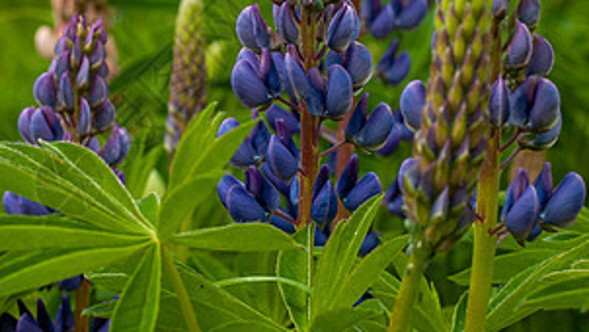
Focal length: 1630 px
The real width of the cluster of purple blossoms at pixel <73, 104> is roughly 4.3 cm.
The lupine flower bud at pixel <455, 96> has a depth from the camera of 52.5 cm.
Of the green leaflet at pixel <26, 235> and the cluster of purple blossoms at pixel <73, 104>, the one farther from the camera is the cluster of purple blossoms.
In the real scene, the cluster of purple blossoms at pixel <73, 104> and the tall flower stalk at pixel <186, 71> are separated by 13.7 cm, point to point.
